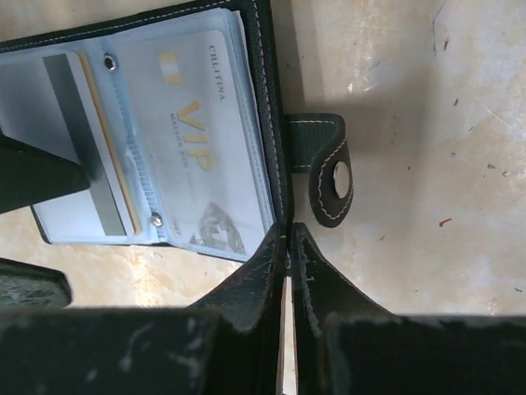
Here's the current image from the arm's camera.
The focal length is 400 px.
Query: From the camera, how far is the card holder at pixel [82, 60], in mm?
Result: 163 millimetres.
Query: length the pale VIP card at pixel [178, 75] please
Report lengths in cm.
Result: 8.7 centimetres.
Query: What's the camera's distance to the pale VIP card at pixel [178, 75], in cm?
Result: 14.7 centimetres.
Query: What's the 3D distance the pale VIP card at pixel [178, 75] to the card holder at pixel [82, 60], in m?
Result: 0.048 metres.
